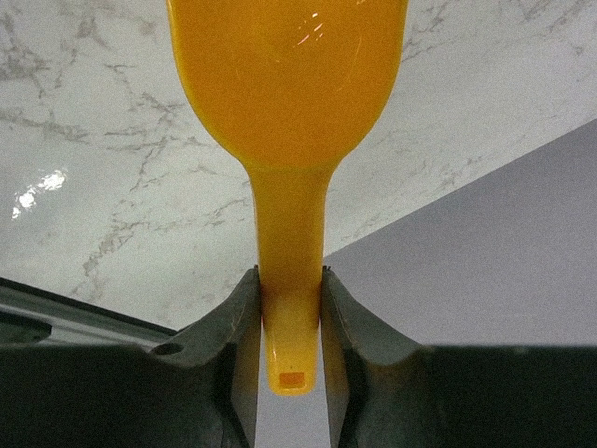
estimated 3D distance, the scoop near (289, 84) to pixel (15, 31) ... 16.6 centimeters
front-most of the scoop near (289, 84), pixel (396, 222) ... the scoop near (289, 84)
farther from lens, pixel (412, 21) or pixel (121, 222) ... pixel (121, 222)
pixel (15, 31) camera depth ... 17.5 centimeters
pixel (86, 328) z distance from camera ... 40.6 centimeters
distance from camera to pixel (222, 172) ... 28.6 centimeters
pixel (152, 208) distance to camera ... 29.5 centimeters
